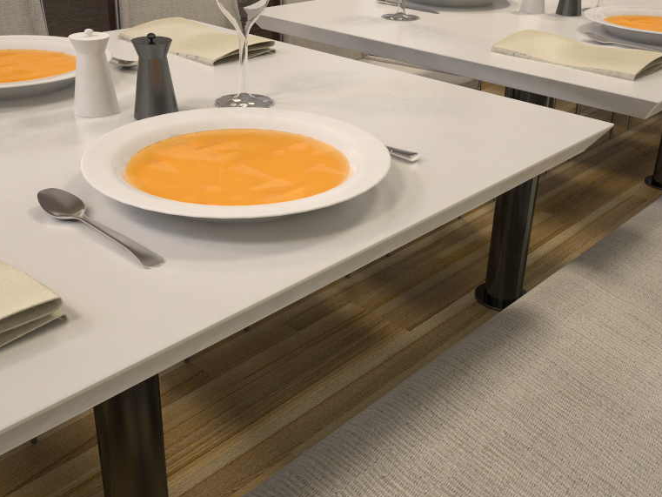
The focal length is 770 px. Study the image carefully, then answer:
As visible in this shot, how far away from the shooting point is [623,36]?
1.54 metres

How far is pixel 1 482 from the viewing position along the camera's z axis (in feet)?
4.81

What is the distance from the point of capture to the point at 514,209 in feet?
6.34

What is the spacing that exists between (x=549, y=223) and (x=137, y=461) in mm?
1735

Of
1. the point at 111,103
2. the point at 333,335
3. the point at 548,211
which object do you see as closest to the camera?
the point at 111,103

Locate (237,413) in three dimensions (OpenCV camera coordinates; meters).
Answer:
(-0.20, 0.35, 1.66)

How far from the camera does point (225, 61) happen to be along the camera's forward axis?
50.7 inches

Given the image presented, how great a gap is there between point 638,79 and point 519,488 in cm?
76

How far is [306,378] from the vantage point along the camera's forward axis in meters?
1.77

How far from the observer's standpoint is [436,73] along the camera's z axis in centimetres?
239

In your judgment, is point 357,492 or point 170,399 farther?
point 170,399

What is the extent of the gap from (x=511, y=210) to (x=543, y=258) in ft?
1.46

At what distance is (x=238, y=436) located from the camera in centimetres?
159

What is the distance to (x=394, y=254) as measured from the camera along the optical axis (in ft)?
7.59

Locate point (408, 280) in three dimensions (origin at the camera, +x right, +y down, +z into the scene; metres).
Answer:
(0.22, 0.09, 2.18)

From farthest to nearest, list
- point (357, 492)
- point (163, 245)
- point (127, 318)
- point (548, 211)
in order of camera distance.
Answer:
point (548, 211) > point (357, 492) > point (163, 245) > point (127, 318)

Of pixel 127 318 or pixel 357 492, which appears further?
pixel 357 492

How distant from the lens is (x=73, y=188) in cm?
80

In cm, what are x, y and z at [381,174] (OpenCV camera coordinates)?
(5, -7, 77)

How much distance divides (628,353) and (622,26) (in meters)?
0.76

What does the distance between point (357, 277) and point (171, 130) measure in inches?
52.7

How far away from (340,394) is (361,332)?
0.82 ft

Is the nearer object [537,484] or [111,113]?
[537,484]
